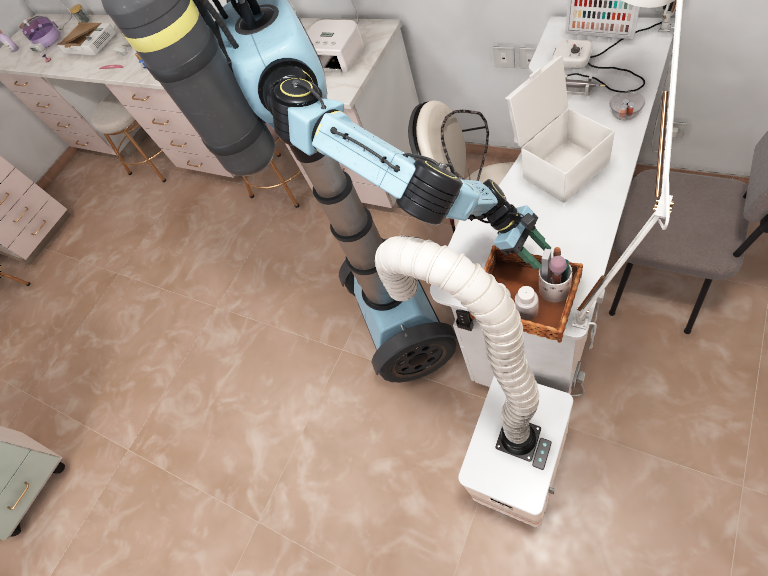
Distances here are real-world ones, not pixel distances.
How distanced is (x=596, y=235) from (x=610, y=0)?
2.923ft

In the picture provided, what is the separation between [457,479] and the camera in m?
1.939

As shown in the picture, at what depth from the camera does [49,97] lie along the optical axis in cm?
315.7

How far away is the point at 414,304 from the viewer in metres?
1.954

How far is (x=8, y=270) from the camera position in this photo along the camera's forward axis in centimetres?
331.3

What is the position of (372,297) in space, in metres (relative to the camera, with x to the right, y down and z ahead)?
(-0.044, 0.037, 1.933)

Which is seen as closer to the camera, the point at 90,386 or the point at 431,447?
the point at 431,447

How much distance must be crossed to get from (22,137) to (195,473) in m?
2.786

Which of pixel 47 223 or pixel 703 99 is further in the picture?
pixel 47 223

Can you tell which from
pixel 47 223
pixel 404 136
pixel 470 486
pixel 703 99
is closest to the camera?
pixel 470 486

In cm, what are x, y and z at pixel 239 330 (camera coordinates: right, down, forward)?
(-74.1, 21.8, 257.1)

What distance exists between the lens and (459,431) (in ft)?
6.653

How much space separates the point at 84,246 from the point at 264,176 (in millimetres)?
1267

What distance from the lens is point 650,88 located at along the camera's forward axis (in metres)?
1.612

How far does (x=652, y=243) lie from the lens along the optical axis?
1.687 metres

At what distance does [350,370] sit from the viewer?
7.521 ft

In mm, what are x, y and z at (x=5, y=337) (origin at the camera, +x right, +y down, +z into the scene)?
(-2264, 296, 2999)

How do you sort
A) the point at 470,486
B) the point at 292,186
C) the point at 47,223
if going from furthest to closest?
the point at 47,223 → the point at 292,186 → the point at 470,486

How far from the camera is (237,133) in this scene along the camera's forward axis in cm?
109.5

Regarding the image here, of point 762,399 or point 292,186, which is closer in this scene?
point 762,399

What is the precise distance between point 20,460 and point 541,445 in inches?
86.14

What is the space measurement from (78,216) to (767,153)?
3.736m

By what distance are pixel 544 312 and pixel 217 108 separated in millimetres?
926
